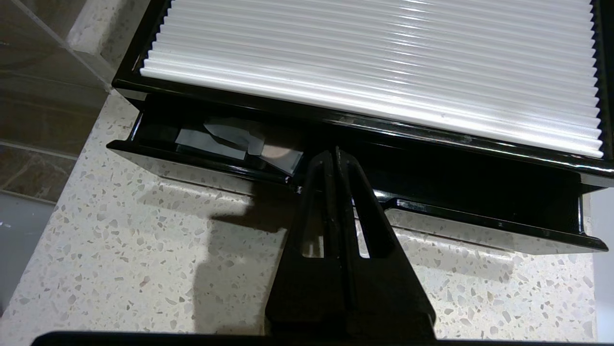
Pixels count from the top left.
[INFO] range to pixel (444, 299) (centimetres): 16.9
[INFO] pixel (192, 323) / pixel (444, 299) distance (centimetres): 13.7
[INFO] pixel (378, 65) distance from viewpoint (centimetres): 13.5
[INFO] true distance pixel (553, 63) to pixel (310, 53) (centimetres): 10.5
